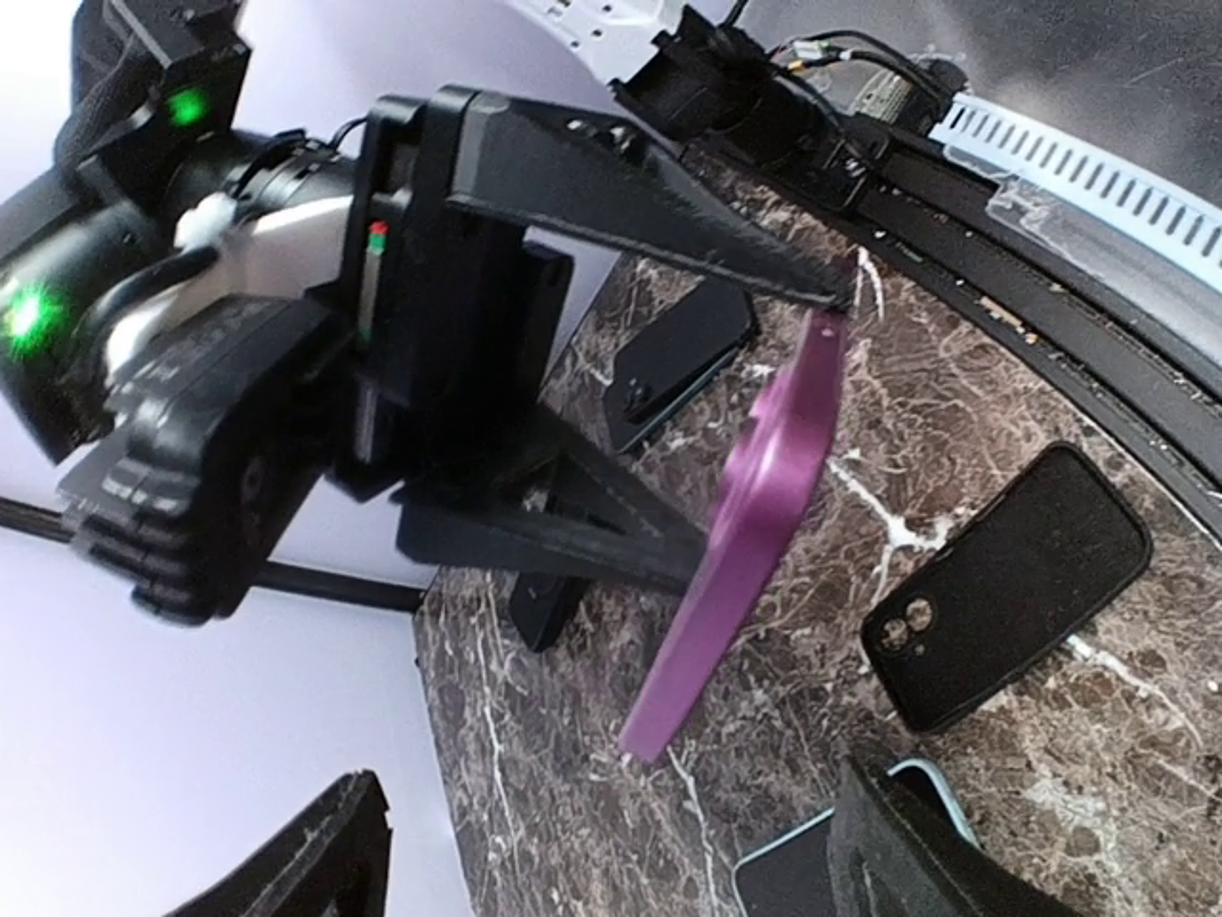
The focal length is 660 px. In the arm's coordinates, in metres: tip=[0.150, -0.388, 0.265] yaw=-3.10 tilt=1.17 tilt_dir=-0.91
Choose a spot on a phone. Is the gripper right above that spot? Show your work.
Phone: pixel (783, 879)
Going straight down, the gripper lands at: (1065, 715)
Gap right in the image ≈ -0.163 m
Gap up in the image ≈ -0.074 m
Image right, in the arm's axes = (cos(yaw), sin(yaw)) = (cos(-3.10), sin(-3.10)) = (-0.999, -0.042)
Image up, in the arm's axes = (-sin(yaw), cos(yaw)) = (0.042, -0.999)
Move = gap right × image right + gap up × image up = -0.163 × (-0.999, -0.042) + (-0.074) × (0.042, -0.999) = (0.160, 0.081) m
Target = tip + move = (0.150, -0.388) + (0.160, 0.081) = (0.310, -0.307) m
Distance to move = √(0.160² + 0.081²) = 0.179 m
Lined up (within 0.02 m)? 0.179 ≥ 0.02, so no
